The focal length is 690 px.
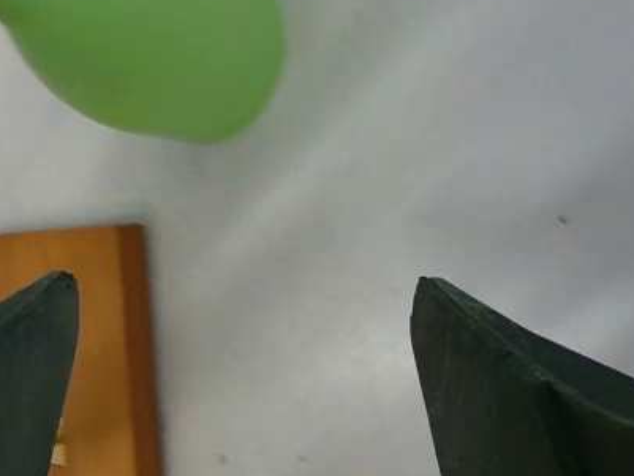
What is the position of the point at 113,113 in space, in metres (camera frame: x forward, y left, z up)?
(0.250, 0.077, 0.047)

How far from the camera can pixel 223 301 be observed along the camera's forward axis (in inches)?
12.30

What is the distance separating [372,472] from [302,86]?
161 millimetres

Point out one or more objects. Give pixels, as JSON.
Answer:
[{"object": "green glass", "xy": [130, 29]}]

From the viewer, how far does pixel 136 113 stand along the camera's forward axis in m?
0.253

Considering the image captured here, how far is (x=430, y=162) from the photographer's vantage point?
0.870 feet

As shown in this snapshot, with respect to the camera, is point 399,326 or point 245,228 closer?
point 399,326

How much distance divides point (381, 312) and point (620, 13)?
13.7cm

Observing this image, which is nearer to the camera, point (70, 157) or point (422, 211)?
point (422, 211)

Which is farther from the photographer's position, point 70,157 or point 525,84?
point 70,157

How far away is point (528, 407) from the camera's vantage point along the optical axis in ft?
0.296

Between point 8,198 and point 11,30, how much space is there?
0.182m

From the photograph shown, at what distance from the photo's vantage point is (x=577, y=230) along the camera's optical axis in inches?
9.62

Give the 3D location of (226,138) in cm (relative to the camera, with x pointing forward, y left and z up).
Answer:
(30.6, 4.1, 4.5)

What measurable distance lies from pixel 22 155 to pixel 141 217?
9.3cm

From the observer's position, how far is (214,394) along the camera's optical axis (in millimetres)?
318

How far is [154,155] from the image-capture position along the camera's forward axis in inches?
12.86

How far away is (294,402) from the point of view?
0.299 m
